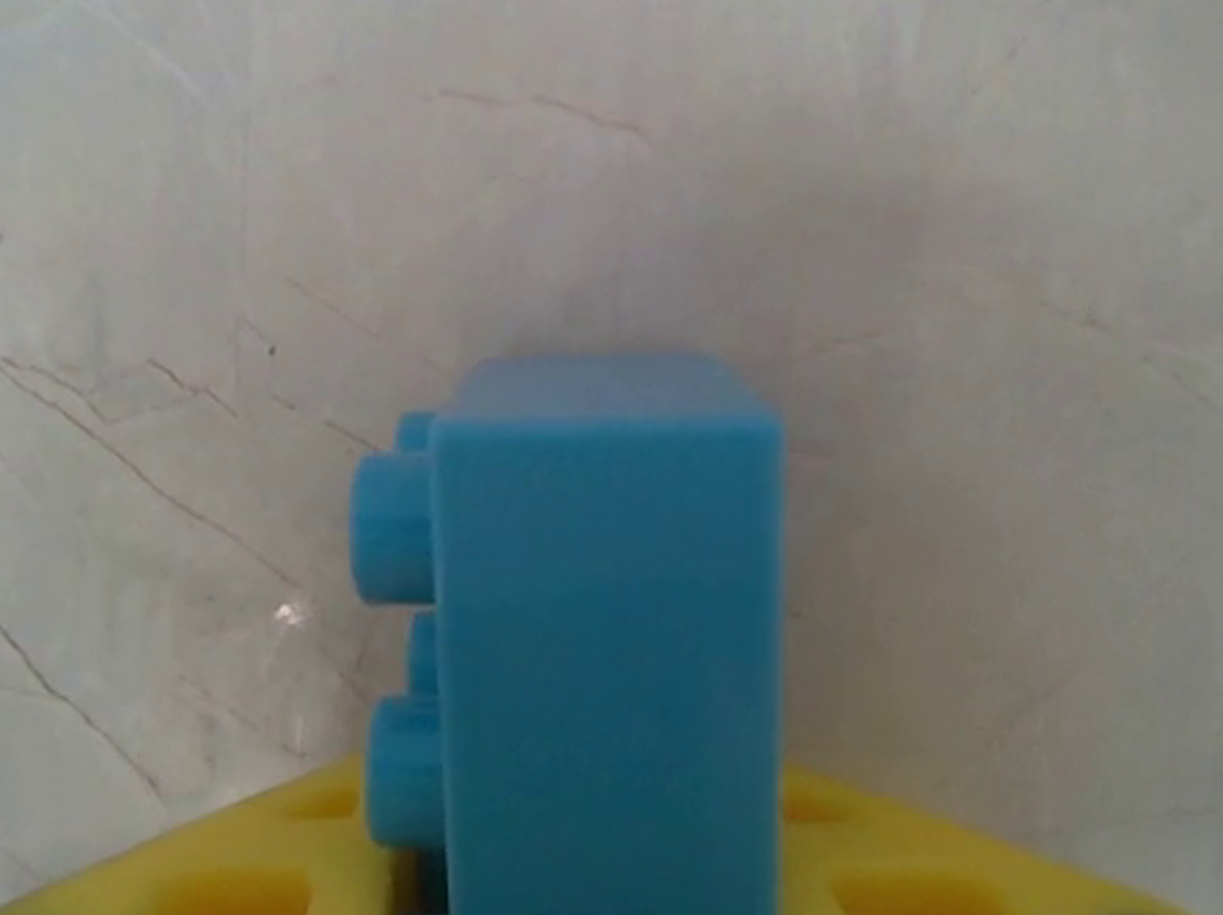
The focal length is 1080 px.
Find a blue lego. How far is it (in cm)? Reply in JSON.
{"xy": [584, 512], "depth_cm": 5.9}
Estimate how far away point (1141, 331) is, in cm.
8.5
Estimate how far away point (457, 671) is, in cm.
6.1
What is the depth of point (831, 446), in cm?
9.0
